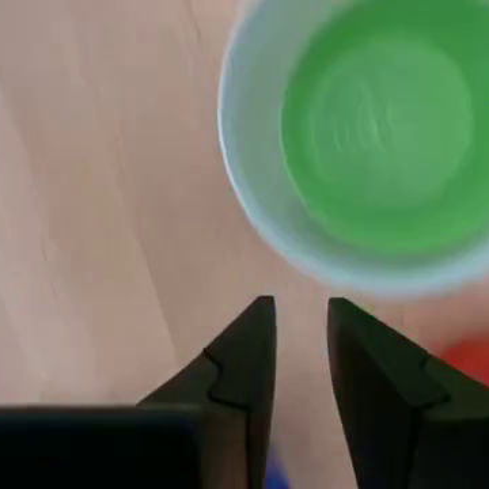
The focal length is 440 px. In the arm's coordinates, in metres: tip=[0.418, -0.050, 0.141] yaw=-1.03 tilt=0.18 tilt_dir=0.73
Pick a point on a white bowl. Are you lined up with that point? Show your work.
White bowl: pixel (266, 204)
Where the gripper would land: (297, 253)
Offset right in the picture ≈ -0.014 m
Offset up in the picture ≈ 0.021 m
Picture right, in the arm's axes = (cos(yaw), sin(yaw)) = (cos(-1.03), sin(-1.03)) = (0.515, -0.857)
Picture up, in the arm's axes = (-sin(yaw), cos(yaw)) = (0.857, 0.515)
Move = offset right × picture right + offset up × picture up = -0.014 × (0.515, -0.857) + 0.021 × (0.857, 0.515) = (0.011, 0.023) m
New position = tip + move = (0.418, -0.050) + (0.011, 0.023) = (0.429, -0.027) m
Length of the move = √(0.011² + 0.023²) = 0.025 m
Lined up (within 0.02 m)? 0.025 ≥ 0.02, so no
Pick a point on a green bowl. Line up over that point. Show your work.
Green bowl: pixel (413, 121)
Where the gripper would land: (297, 253)
Offset right in the picture ≈ 0.062 m
Offset up in the picture ≈ 0.062 m
Picture right, in the arm's axes = (cos(yaw), sin(yaw)) = (cos(-1.03), sin(-1.03)) = (0.515, -0.857)
Picture up, in the arm's axes = (-sin(yaw), cos(yaw)) = (0.857, 0.515)
Move = offset right × picture right + offset up × picture up = 0.062 × (0.515, -0.857) + 0.062 × (0.857, 0.515) = (0.085, -0.021) m
New position = tip + move = (0.418, -0.050) + (0.085, -0.021) = (0.503, -0.071) m
Length of the move = √(0.085² + (-0.021)²) = 0.088 m
Lined up before the move (within 0.02 m)? 0.088 ≥ 0.02, so no
